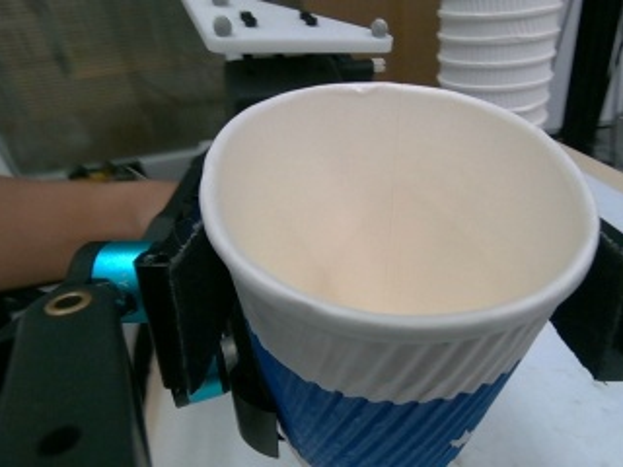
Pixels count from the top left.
<question>Depth estimate for the point at x=514, y=216, please.
(A) 19.9 cm
(B) 9.8 cm</question>
<answer>(B)</answer>
<question>Depth estimate for the point at x=287, y=104, please.
(A) 6.4 cm
(B) 16.1 cm
(C) 10.2 cm</question>
<answer>(C)</answer>
<question>Depth estimate for the point at x=137, y=137, please.
(A) 131.3 cm
(B) 264.8 cm</question>
<answer>(B)</answer>
<question>Depth estimate for the point at x=396, y=281, please.
(A) 14.9 cm
(B) 29.4 cm</question>
<answer>(A)</answer>
<question>Depth estimate for the point at x=433, y=218, please.
(A) 26.5 cm
(B) 6.1 cm
(C) 55.0 cm
(D) 12.7 cm</question>
<answer>(D)</answer>
<question>Depth estimate for the point at x=542, y=240, please.
(A) 1.2 cm
(B) 2.3 cm
(C) 8.8 cm
(D) 4.5 cm</question>
<answer>(C)</answer>
<question>Give me the depth of the point at x=347, y=394.
(A) 10.2 cm
(B) 7.0 cm
(C) 15.0 cm
(D) 4.8 cm</question>
<answer>(B)</answer>
<question>What is the distance between the point at x=137, y=137 and the point at x=287, y=104, measured point to point?
(A) 458.2 cm
(B) 280.7 cm
(C) 172.0 cm
(D) 105.4 cm</question>
<answer>(B)</answer>
